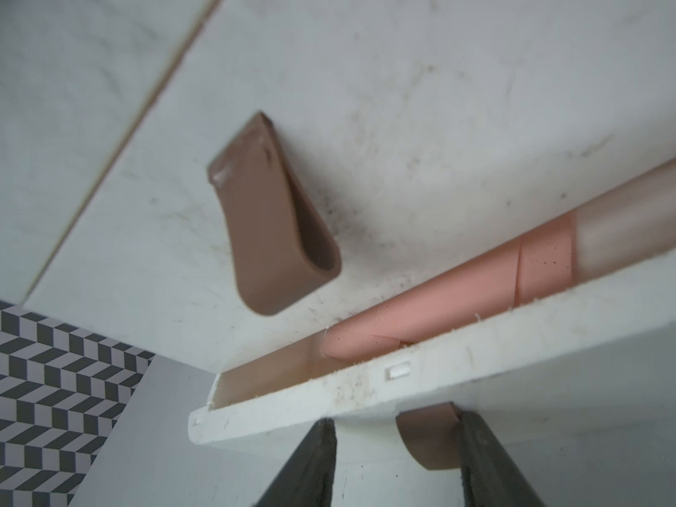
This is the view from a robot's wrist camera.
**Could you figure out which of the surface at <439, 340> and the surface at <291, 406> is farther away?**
the surface at <291, 406>

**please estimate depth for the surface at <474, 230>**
7.6 cm

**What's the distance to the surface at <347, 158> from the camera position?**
6.4 cm

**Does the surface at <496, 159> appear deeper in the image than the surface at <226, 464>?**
no

